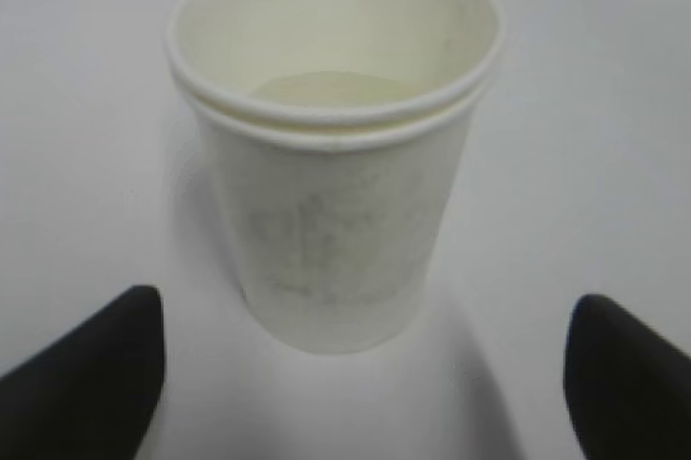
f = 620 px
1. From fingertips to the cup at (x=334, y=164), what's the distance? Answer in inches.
1.3 inches
